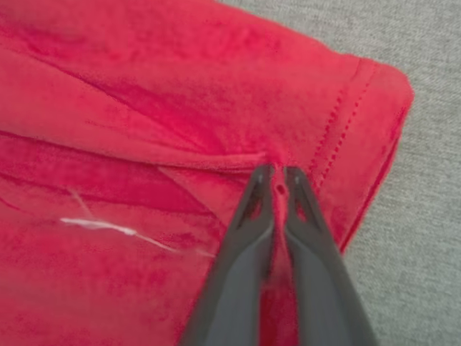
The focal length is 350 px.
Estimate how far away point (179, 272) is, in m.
0.11
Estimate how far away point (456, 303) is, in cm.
11.1
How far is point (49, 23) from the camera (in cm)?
12.6
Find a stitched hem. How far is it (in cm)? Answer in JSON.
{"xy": [344, 116], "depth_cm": 10.7}
